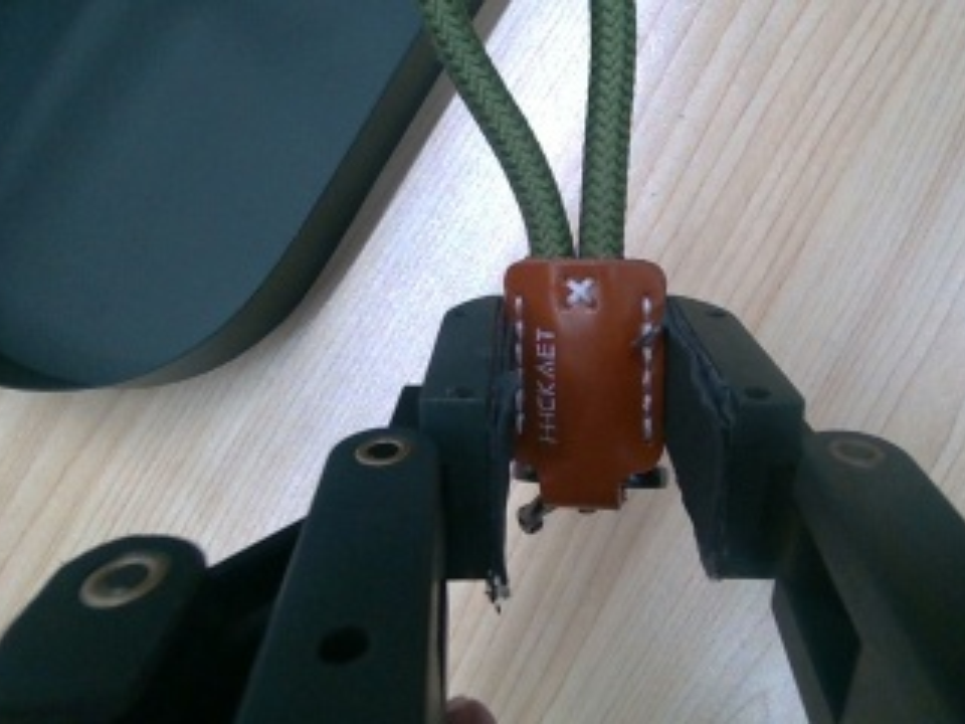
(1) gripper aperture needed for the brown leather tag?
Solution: approx. 0.8 inches
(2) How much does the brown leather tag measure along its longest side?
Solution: approx. 1.5 inches
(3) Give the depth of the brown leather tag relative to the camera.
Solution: approx. 3.8 inches
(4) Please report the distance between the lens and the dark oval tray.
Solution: approx. 8.4 inches
